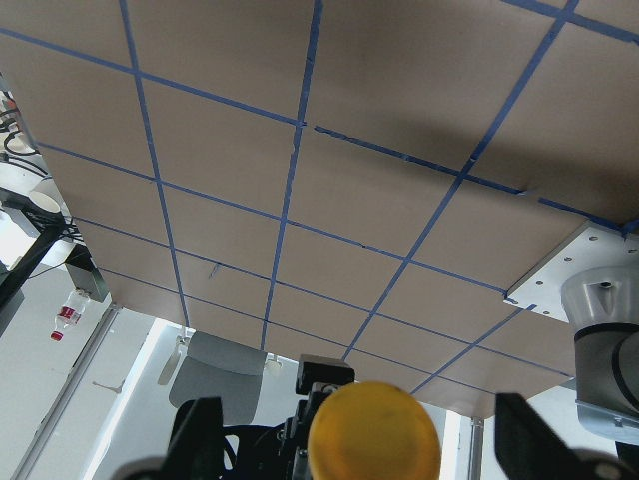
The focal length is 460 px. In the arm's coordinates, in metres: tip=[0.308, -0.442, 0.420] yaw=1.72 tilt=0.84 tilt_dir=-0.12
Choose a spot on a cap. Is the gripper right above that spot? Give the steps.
Cap: at (374, 431)
Going straight down, the gripper lands at: (357, 398)
Error right in the picture ≈ 0.008 m
Error up in the picture ≈ -0.001 m
Picture right, in the arm's axes = (cos(yaw), sin(yaw)) = (cos(1.72), sin(1.72)) = (-0.149, 0.989)
Picture up, in the arm's axes = (-sin(yaw), cos(yaw)) = (-0.989, -0.149)
Move = error right · picture right + error up · picture up = 0.008 · (-0.149, 0.989) + (-0.001) · (-0.989, -0.149) = (0.000, 0.008) m
Goal = tip + move = (0.308, -0.442) + (0.000, 0.008) = (0.308, -0.434) m
Distance to move = √(0.000² + 0.008²) = 0.008 m
Lined up (within 0.02 m)? 0.008 < 0.02, so yes
